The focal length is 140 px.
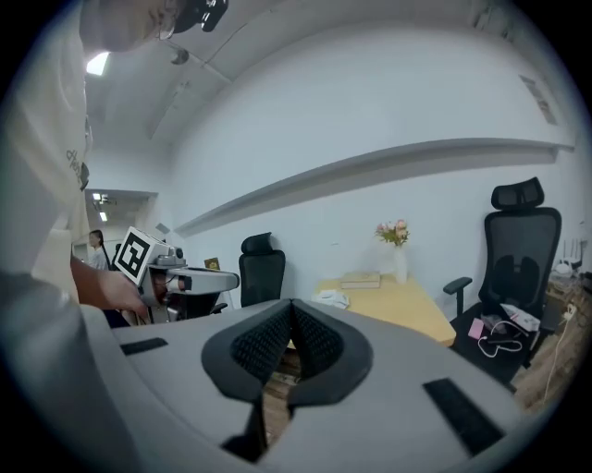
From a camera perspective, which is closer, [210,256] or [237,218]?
[237,218]

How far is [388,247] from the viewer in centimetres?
82.6

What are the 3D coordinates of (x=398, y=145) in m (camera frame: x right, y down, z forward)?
(0.589, -0.501, 0.619)

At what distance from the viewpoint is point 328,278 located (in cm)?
101.4

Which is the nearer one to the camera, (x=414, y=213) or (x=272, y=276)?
(x=414, y=213)

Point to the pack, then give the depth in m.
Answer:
(330,298), 0.638 m

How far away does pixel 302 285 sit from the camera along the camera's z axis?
3.639 ft

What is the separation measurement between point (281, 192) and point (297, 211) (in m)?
0.216

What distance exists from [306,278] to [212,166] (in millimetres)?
1483

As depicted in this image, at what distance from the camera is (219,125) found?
1258mm

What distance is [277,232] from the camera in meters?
1.186

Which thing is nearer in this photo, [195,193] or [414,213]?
[414,213]

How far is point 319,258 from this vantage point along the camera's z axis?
3.403 feet

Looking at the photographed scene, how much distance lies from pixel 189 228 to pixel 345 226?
2208mm

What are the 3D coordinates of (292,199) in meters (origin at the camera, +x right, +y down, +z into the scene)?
(-0.021, -0.271, 1.102)

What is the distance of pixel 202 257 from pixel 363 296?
2010 mm

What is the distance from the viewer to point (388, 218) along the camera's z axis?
0.817 metres

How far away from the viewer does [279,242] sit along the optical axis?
3.872 feet
